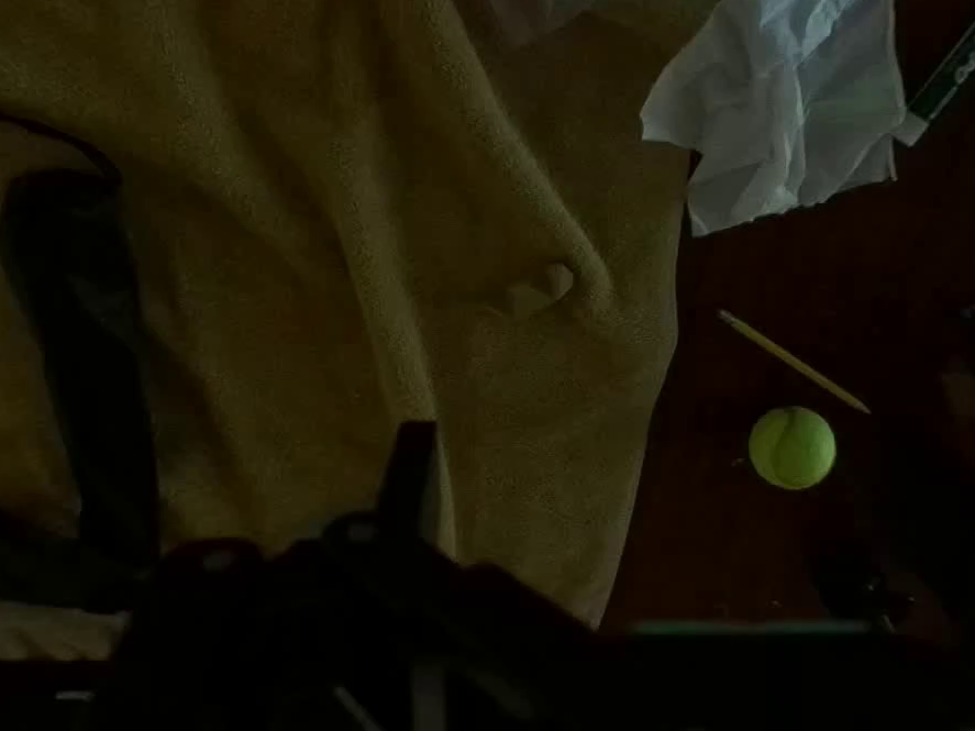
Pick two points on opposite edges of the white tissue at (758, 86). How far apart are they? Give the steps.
Actual span ≈ 15.9 cm
Edge pixels: (648, 93), (901, 79)
Span in the image = √((901 − 648)² + (93 − 79)²) = 253 px
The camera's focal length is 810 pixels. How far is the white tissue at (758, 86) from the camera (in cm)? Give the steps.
Distance = focal length × actual span / span in the image = 810 × 15.9 / 253 = 50.9 cm
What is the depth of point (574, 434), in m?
0.636
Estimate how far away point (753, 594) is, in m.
0.762
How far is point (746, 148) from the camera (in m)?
0.513
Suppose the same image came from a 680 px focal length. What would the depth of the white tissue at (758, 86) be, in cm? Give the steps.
Distance = focal length × actual span / span in the image = 680 × 15.9 / 253 = 42.7 cm
